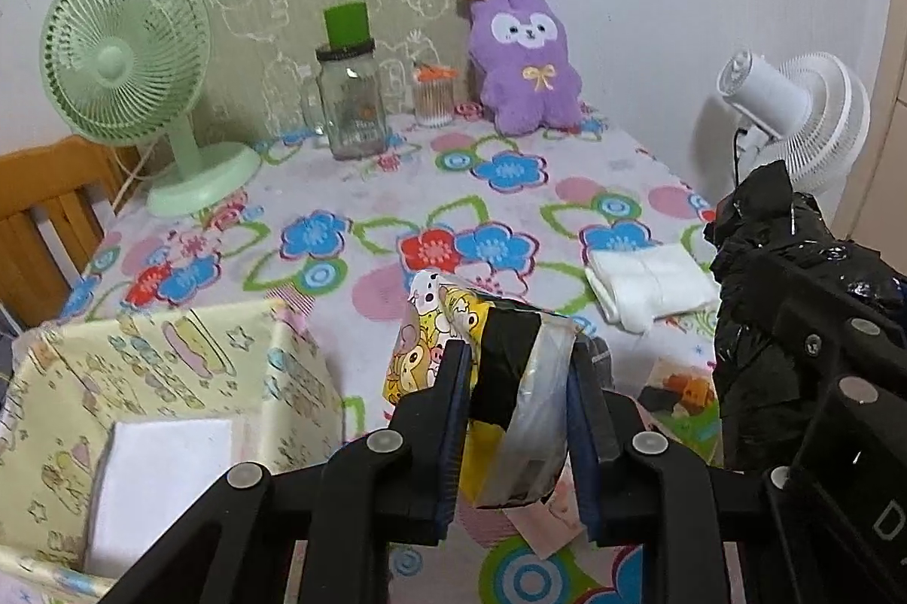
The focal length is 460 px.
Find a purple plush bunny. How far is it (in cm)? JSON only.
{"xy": [526, 59], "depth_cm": 56.4}
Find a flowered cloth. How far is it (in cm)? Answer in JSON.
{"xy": [432, 191], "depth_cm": 48.1}
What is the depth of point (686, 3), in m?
0.706
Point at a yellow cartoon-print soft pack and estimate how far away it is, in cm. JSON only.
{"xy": [500, 379], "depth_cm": 10.7}
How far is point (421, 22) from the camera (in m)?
0.612
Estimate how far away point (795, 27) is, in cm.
79.3
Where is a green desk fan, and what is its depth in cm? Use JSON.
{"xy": [131, 63], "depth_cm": 31.4}
